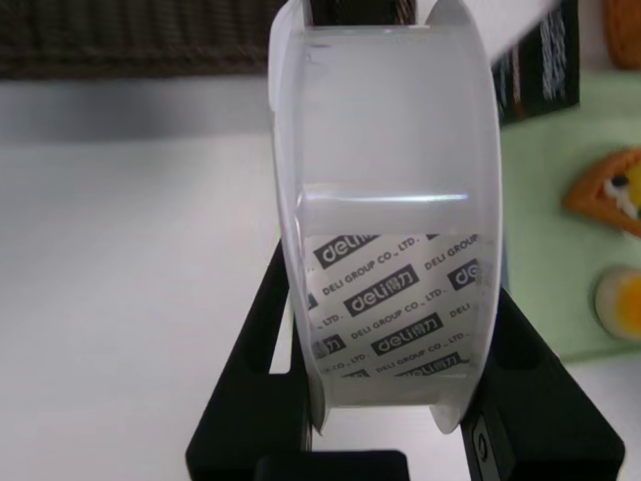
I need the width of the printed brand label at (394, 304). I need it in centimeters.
around 3.1 cm
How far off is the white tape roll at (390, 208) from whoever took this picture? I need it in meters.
around 0.077 m
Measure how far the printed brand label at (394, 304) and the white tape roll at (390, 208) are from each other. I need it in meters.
around 0.017 m
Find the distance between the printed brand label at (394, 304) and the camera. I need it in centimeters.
around 8.0 cm
